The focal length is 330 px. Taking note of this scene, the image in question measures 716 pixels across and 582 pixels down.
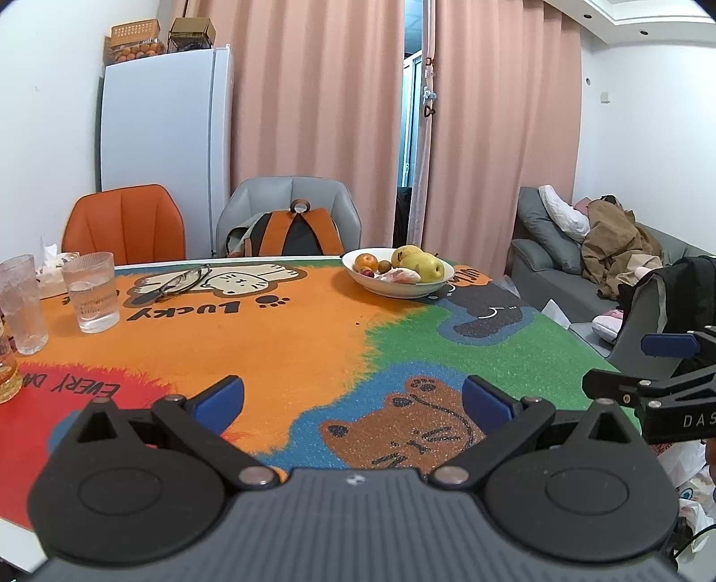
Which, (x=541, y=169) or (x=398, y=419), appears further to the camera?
(x=541, y=169)

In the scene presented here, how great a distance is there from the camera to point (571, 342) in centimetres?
43.5

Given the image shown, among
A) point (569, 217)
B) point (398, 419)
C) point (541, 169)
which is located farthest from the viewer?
point (541, 169)

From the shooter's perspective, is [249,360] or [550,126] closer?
[249,360]

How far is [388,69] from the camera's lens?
1.502 m

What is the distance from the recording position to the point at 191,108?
0.997 meters

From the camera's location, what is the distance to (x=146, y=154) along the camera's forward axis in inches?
39.69

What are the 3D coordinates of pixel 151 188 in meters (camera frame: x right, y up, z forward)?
(-0.756, 0.411, 1.025)

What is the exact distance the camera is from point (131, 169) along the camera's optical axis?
3.309 feet

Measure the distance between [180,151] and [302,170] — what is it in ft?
2.373

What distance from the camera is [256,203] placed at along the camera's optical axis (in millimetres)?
1049

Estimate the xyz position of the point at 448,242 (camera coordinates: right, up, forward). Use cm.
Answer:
(58.4, 35.4, 200.7)

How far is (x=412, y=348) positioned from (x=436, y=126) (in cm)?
168.2

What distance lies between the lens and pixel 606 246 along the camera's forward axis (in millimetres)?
1675

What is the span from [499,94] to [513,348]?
1992 mm

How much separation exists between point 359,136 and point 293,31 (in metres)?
0.714

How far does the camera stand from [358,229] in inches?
41.18

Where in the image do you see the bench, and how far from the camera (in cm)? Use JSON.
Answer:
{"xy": [287, 340], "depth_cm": 40.8}
